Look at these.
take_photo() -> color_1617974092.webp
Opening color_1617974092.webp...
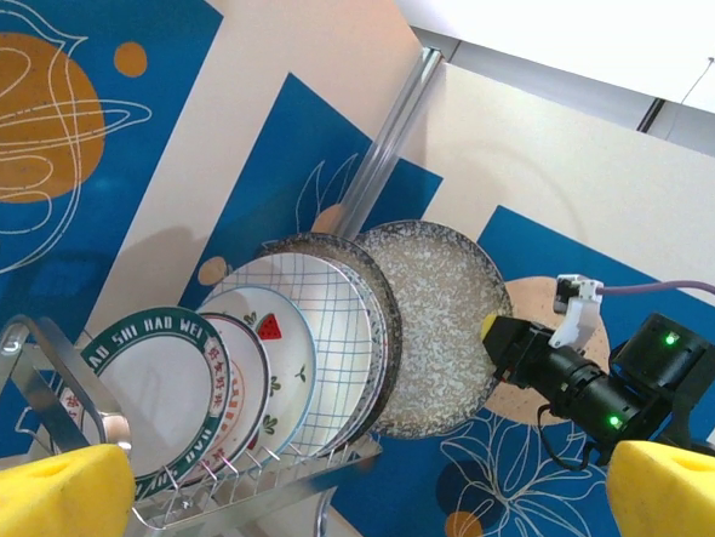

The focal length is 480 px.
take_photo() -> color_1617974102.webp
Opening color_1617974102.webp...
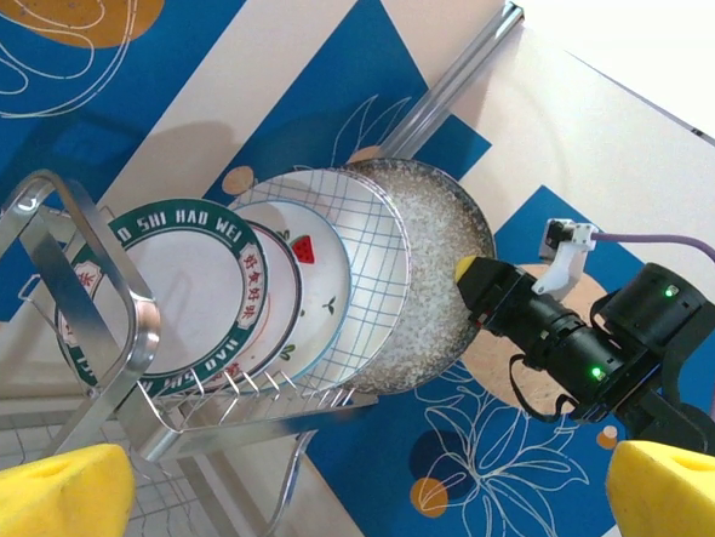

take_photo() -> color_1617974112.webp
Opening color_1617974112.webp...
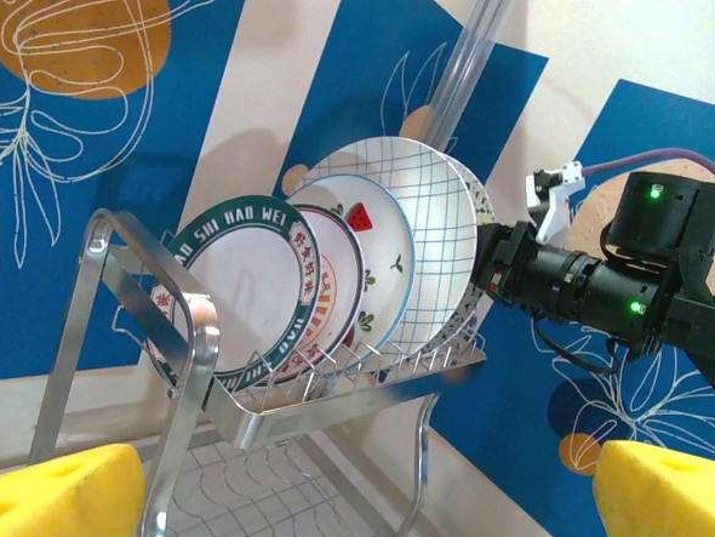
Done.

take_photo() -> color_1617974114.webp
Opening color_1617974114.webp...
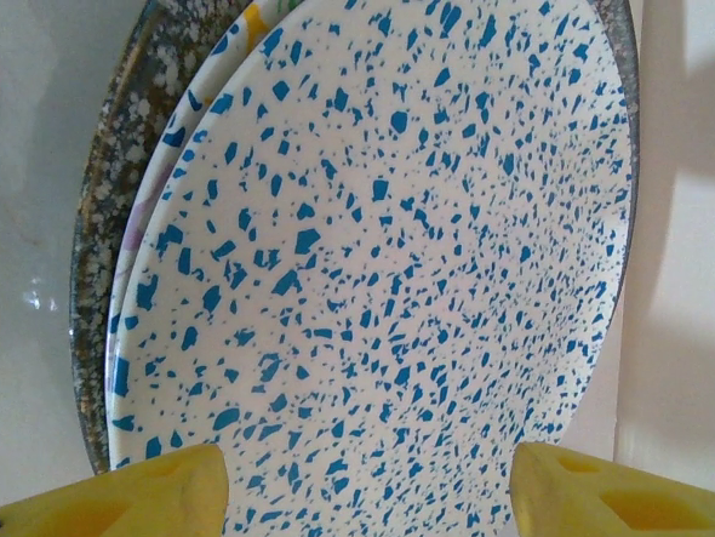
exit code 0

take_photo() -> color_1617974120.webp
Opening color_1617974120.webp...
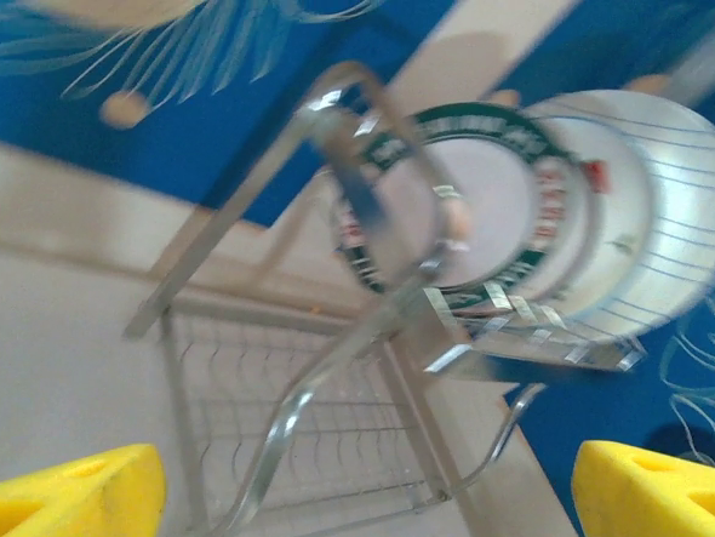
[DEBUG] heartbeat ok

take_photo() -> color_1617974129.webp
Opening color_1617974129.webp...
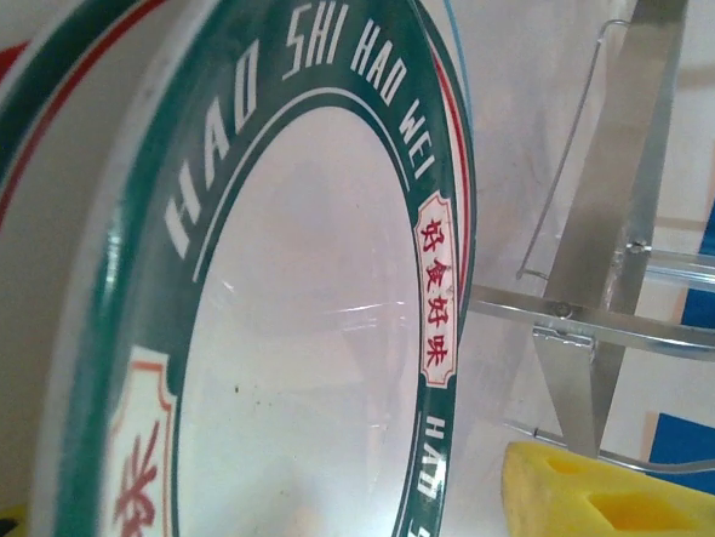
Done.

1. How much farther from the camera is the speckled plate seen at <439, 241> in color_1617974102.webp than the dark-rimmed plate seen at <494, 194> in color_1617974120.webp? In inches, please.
5.4 inches
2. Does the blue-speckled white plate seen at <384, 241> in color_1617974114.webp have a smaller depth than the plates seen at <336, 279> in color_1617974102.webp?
Yes
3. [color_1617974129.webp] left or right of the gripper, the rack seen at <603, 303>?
Right
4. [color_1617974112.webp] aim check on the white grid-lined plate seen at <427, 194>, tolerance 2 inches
No
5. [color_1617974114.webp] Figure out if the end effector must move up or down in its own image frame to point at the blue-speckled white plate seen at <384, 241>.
Up
